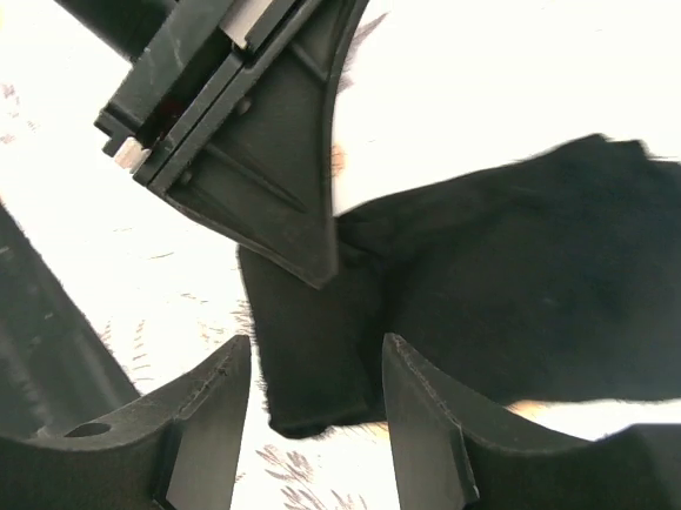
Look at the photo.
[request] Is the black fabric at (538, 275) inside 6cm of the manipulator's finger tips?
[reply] no
